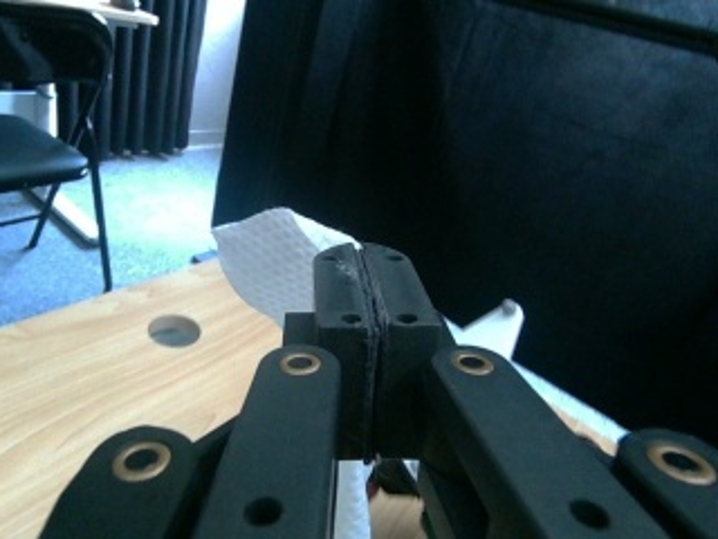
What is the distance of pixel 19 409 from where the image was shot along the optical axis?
1.091 feet

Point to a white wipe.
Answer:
(270, 263)

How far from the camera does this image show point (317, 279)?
0.10m

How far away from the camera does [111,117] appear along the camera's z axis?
2045mm

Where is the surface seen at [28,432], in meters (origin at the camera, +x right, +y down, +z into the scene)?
(-0.233, 0.115, 0.321)

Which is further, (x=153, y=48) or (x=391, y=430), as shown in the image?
(x=153, y=48)

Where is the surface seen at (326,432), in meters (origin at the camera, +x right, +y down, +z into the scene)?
(-0.004, 0.020, 0.061)

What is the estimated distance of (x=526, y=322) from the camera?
1.34 m

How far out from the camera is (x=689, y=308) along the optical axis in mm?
1142

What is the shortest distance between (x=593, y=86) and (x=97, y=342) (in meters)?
1.16

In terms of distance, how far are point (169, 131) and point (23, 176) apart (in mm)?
1416

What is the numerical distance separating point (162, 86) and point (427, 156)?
1.42 meters

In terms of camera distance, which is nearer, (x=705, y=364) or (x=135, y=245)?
(x=705, y=364)

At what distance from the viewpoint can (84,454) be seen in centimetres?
32.1

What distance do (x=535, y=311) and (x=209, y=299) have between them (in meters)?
1.01

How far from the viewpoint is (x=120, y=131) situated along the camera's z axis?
2116 mm

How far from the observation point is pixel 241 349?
0.46m

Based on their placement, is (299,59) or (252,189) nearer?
(299,59)
